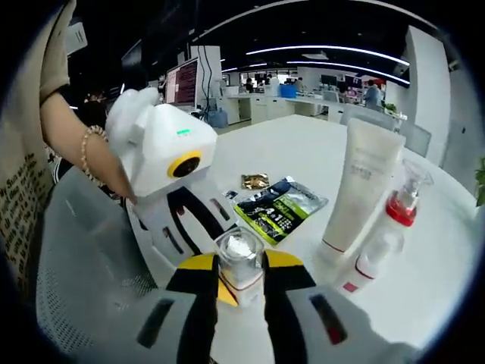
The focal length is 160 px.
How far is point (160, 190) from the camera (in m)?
0.113
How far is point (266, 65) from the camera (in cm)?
441.8
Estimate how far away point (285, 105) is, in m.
2.363
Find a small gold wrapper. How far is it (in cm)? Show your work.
Pixel: (251, 181)
Opposite edges: (241, 182), (268, 181)
Size in the image = √((268 − 241)² + (182 − 181)²) = 27 px
Physical size ≈ 6.2 cm
Distance from the camera = focal length × physical size / size in the image = 160 × 6.2 / 27 = 36.7 cm
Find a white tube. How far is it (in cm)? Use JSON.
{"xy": [373, 152], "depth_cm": 10.2}
